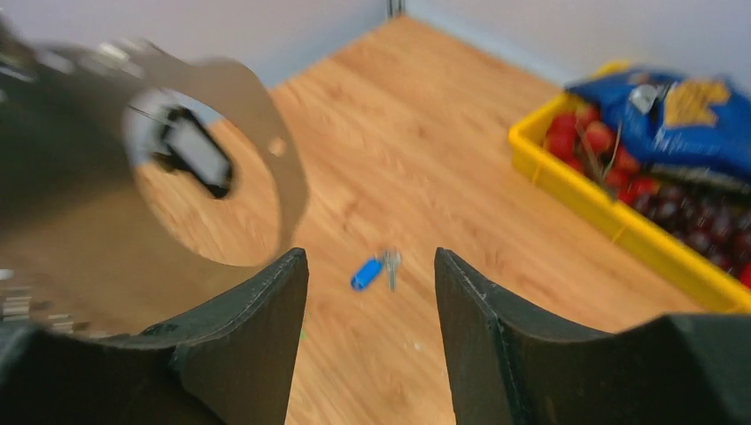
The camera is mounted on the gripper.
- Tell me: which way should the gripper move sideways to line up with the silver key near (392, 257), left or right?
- right
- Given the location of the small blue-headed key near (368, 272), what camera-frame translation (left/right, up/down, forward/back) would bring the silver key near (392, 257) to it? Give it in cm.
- 3.1 cm to the left, then 1.7 cm down, then 1.3 cm back
